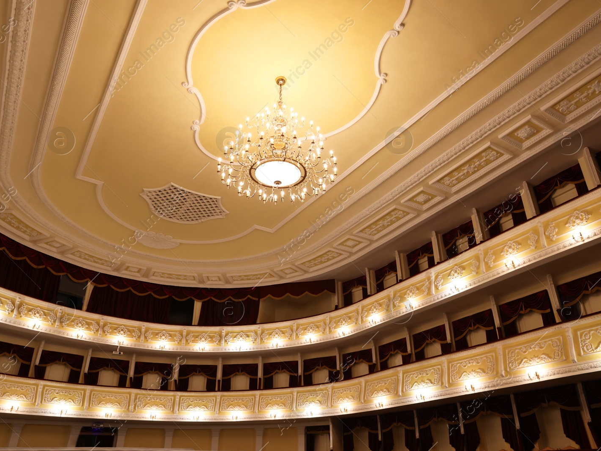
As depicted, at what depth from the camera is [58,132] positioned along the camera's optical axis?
27.3 feet

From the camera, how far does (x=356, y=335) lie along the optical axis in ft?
39.7

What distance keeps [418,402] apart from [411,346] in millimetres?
2031

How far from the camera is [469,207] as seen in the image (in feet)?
33.9

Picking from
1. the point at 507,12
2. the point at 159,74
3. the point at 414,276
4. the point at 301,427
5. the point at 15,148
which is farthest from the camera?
the point at 301,427

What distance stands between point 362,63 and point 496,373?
617 centimetres

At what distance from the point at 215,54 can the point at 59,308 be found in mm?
9094

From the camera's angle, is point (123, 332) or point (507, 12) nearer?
point (507, 12)

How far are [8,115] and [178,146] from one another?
287cm

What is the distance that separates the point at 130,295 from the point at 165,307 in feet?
3.97

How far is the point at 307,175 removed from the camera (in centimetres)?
734

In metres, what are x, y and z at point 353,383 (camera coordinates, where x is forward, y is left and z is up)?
(11.08, -1.38, -4.08)

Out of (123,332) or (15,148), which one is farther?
(123,332)

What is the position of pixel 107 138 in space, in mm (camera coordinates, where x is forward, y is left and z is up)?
(8592, 3785, 1704)

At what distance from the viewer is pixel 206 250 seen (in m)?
13.1

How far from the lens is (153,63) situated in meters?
7.02

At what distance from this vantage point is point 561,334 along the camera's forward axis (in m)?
7.19

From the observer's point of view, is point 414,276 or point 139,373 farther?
point 139,373

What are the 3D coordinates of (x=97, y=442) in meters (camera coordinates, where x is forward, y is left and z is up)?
(12.38, 5.74, -6.14)

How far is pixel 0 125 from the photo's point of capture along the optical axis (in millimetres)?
7943

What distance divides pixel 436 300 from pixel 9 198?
10185 mm

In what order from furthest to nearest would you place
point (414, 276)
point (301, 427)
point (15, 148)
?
point (301, 427), point (414, 276), point (15, 148)

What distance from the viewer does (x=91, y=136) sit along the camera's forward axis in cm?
845
